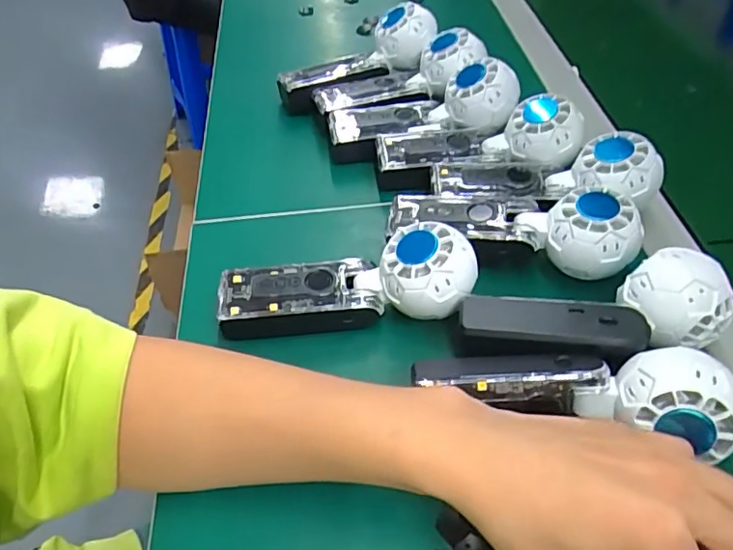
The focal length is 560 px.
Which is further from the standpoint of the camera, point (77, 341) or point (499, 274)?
point (499, 274)

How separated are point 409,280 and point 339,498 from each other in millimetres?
133

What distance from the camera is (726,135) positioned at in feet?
4.44

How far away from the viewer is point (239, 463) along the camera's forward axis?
0.28 metres

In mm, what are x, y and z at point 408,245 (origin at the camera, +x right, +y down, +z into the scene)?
(27, -19, 361)

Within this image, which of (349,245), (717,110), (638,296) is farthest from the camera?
(717,110)

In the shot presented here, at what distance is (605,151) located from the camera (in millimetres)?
418

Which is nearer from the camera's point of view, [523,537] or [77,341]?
[523,537]

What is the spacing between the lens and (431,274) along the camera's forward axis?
34.0 cm

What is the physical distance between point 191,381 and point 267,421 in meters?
0.05

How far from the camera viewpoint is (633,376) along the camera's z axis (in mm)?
298

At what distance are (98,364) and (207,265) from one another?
0.684ft

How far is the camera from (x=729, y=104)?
1298 millimetres

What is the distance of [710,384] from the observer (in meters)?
0.28

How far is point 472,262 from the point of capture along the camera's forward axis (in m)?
0.36

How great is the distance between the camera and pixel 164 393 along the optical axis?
0.28 m

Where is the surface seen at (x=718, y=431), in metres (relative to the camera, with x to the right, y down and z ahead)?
(0.175, 0.078, 0.278)

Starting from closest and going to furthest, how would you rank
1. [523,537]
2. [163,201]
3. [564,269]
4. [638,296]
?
[523,537], [638,296], [564,269], [163,201]

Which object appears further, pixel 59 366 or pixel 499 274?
pixel 499 274

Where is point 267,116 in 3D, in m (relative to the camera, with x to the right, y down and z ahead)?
(-0.133, -0.214, 0.753)

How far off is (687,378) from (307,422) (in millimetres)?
191

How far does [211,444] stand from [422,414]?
4.30 inches

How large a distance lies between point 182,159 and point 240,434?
1.00 m
